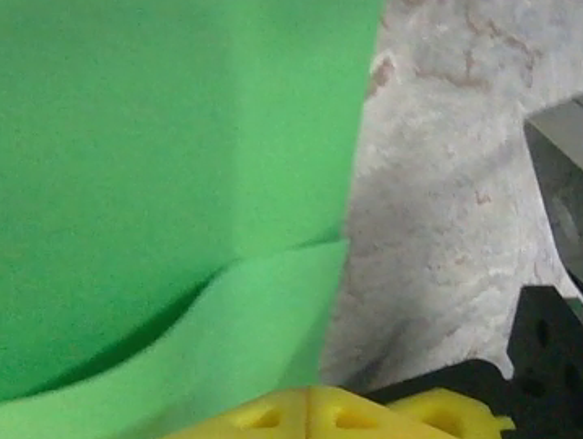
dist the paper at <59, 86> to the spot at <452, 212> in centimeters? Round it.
It's about 14 centimetres.

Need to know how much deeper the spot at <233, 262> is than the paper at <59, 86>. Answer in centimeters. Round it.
Depth difference is 4 centimetres.

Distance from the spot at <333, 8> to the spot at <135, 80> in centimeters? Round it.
5 centimetres or so.

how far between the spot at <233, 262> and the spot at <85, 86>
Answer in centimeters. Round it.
Around 5 centimetres, point to point.

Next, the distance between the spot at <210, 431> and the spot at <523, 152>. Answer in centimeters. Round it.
Roughly 19 centimetres.

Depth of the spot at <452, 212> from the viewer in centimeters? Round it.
About 20 centimetres from the camera.

